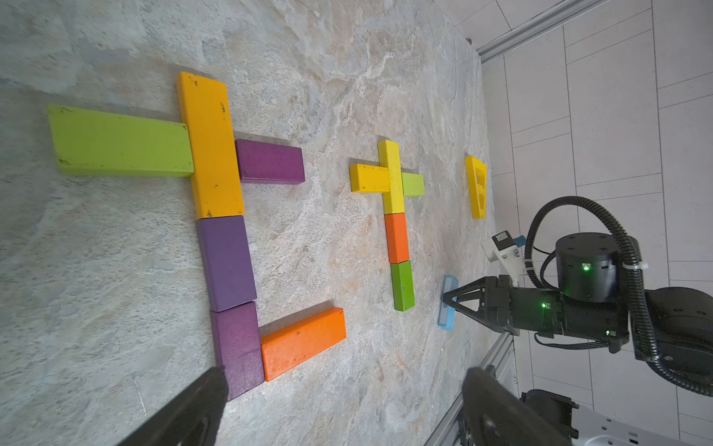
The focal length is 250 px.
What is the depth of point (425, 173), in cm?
41.5
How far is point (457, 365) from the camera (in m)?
0.457
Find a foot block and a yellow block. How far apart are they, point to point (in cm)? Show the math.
Foot block: at (303, 339), depth ≈ 21.3 cm
Yellow block: at (201, 91), depth ≈ 16.7 cm
Gap across the image ≈ 18.4 cm
Depth gap = 21.3 - 16.7 = 4.6 cm
Straight-line distance = sqrt(gap across the image^2 + depth gap^2) = sqrt(18.4^2 + 4.6^2) = 19.0 cm
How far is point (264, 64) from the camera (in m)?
0.216
